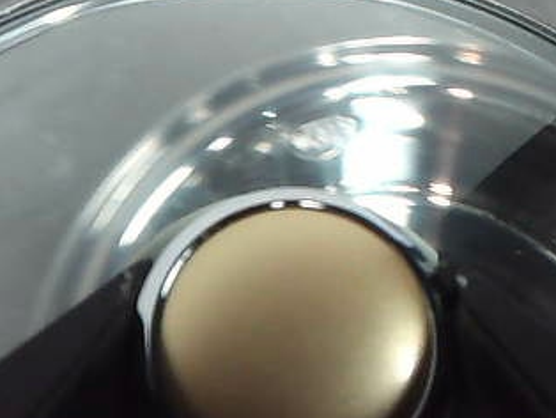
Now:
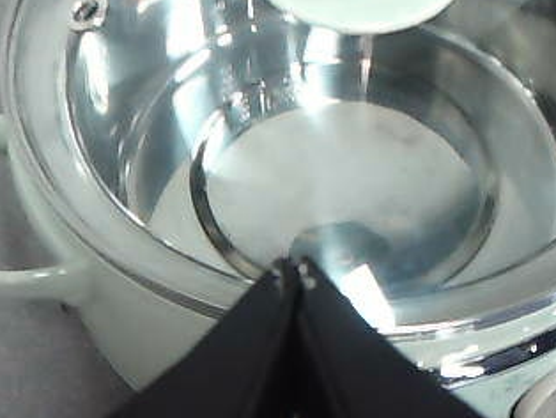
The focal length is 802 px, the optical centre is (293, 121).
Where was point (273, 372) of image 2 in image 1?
on the gripper
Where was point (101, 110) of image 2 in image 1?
hidden
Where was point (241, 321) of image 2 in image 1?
on the gripper
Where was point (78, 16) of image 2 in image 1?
hidden
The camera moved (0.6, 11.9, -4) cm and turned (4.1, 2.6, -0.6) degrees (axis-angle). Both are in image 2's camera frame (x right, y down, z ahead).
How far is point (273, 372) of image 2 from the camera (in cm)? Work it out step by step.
Match in image 1: it moves with the camera, so can't triangulate
Depth by eye ≈ 10.1 cm
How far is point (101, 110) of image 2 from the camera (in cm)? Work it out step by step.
Match in image 1: hidden, so can't triangulate
Depth by eye ≈ 29.8 cm
